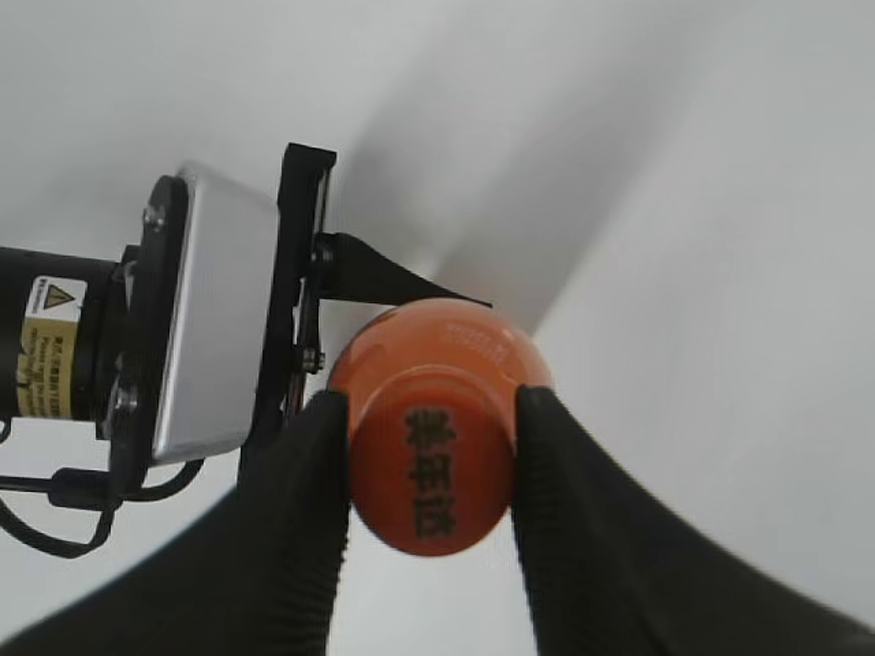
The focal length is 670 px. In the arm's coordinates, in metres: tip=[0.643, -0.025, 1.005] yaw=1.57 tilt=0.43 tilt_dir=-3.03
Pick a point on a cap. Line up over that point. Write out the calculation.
Cap: pixel (431, 459)
Where the gripper would land: (434, 443)
Gap right in the image ≈ 0.000 m
Gap up in the image ≈ -0.001 m
Image right, in the arm's axes = (cos(yaw), sin(yaw)) = (cos(1.57), sin(1.57)) = (0.001, 1.000)
Image up, in the arm's axes = (-sin(yaw), cos(yaw)) = (-1.000, 0.001)
Move = gap right · image right + gap up · image up = 0.000 · (0.001, 1.000) + (-0.001) · (-1.000, 0.001) = (0.001, 0.000) m
Target = tip + move = (0.643, -0.025) + (0.001, 0.000) = (0.644, -0.025) m
Length of the move = √(0.001² + 0.000²) = 0.001 m
Lined up before the move (within 0.02 m)? 0.001 < 0.02, so yes
